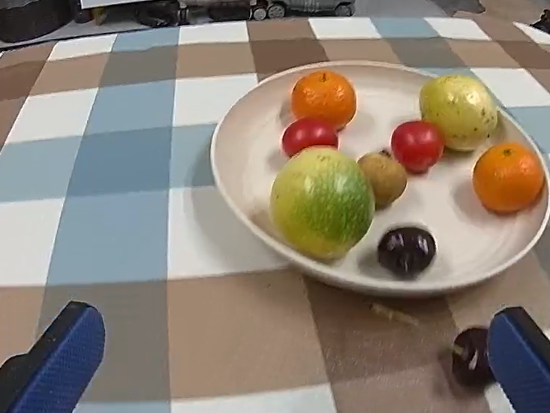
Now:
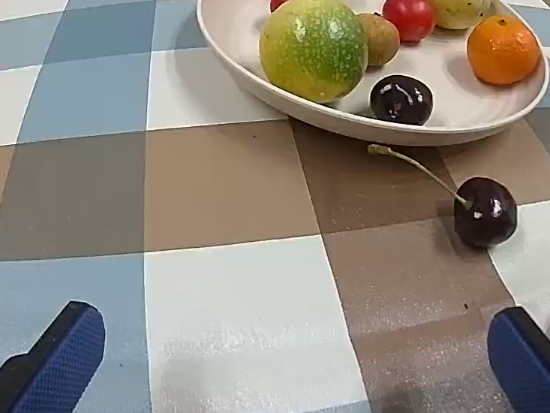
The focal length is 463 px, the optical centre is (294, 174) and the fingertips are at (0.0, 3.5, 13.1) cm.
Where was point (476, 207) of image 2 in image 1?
[471, 357]
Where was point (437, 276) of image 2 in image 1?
out of view
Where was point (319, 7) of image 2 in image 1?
[326, 169]
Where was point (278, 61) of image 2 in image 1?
[288, 223]
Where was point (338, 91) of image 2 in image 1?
[346, 246]
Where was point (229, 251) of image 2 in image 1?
[246, 399]
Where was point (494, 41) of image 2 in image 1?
[499, 174]
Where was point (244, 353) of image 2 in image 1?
out of view
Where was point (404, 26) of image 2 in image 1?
[412, 159]
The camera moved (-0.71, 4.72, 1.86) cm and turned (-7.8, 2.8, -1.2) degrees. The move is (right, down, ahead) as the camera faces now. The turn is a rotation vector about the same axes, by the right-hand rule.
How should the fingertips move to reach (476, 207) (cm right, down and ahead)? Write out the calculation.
Match in image 1: (471, 357)
Lens distortion: too large to triangulate
Depth by eye: about 19.4 cm
Right of the camera: about 8.1 cm
Down from the camera: about 1.5 cm
Offset = (right, down, depth) - fingertips = (8.1, 1.5, 19.4) - (0.0, 3.5, 13.1) = (8.1, -2.0, 6.3) cm
Between the fingers? no
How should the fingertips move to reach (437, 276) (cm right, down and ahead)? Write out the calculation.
Match in image 1: out of view, so can't triangulate
Depth by eye: about 19.6 cm
Right of the camera: about 6.4 cm
Down from the camera: about 4.6 cm
Offset = (right, down, depth) - fingertips = (6.4, 4.6, 19.6) - (0.0, 3.5, 13.1) = (6.4, 1.1, 6.5) cm
Between the fingers? no
